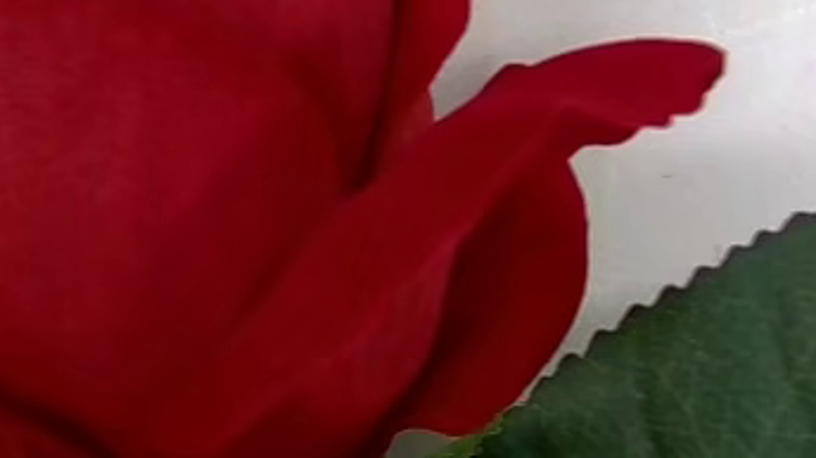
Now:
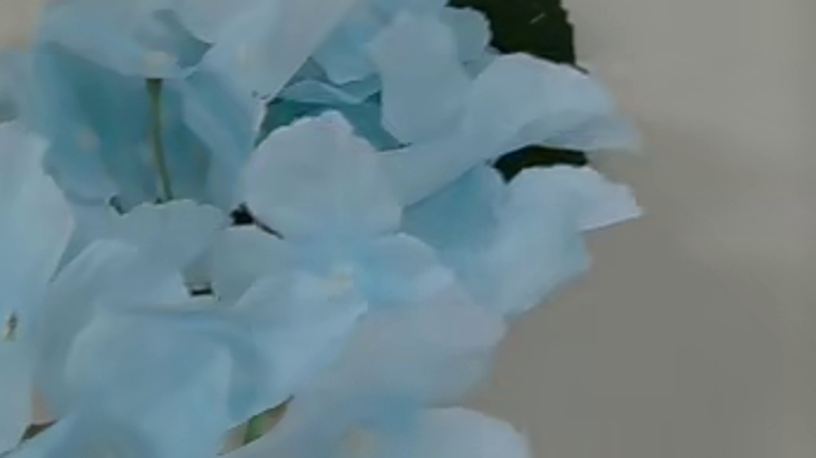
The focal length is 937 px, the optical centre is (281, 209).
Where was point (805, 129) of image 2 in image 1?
out of view
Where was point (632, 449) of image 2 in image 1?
out of view
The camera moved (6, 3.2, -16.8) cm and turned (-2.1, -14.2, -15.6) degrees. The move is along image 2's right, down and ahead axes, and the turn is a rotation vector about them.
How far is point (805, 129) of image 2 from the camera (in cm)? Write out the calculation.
Match in image 1: out of view, so can't triangulate
Depth by eye ≈ 20.9 cm
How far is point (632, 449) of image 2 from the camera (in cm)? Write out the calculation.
Match in image 1: out of view, so can't triangulate
Depth by eye ≈ 23.2 cm
